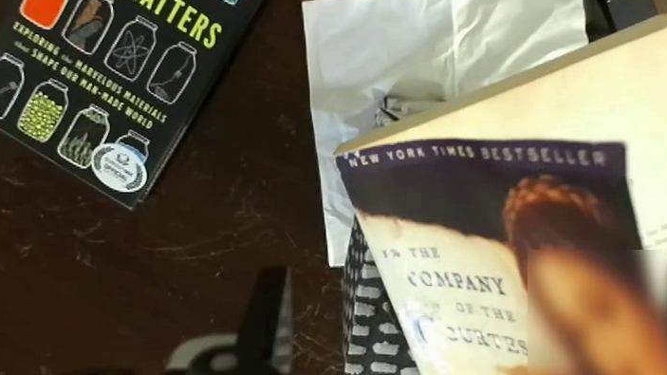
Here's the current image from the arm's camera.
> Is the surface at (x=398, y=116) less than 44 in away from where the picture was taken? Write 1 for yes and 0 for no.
1
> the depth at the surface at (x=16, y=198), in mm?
Around 552 mm.
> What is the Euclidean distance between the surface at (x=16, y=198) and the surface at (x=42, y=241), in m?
Around 0.039 m.
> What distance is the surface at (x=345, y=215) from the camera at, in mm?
Around 536 mm.
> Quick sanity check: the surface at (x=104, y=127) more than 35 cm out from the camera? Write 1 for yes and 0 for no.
1
